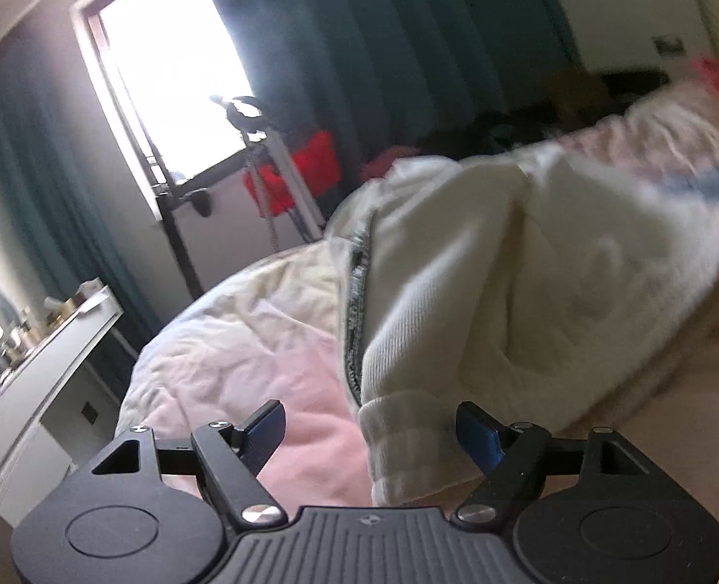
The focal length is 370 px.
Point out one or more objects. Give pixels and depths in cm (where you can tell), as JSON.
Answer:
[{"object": "stand", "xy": [175, 235], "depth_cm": 93.4}, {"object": "white dresser", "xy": [38, 370]}, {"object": "ribbed cuff", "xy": [407, 448]}, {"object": "cream zip-up sweatshirt", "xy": [491, 281]}]

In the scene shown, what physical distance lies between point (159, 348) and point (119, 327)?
1.511m

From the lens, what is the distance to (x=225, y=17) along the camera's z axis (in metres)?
1.252

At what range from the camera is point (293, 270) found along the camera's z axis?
1.729ft

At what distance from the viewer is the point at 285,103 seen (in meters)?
1.447

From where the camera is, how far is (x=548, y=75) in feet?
5.246

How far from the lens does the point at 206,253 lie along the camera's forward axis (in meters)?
1.717

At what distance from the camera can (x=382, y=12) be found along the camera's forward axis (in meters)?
1.374

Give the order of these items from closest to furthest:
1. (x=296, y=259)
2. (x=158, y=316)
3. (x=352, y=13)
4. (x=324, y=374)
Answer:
(x=324, y=374)
(x=296, y=259)
(x=352, y=13)
(x=158, y=316)

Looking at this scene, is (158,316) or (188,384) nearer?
(188,384)

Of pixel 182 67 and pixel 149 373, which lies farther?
pixel 182 67

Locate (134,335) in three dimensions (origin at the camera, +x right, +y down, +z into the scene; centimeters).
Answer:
(-117.9, 20.9, 167.6)

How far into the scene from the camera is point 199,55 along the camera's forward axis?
4.684ft

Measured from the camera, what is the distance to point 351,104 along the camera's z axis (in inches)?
59.40

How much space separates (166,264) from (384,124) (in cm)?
126.5

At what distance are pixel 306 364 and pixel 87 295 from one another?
65.65 inches

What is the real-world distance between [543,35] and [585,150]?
1711 millimetres

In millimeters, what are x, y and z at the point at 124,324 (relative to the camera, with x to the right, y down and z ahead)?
(-1219, 149, 1642)
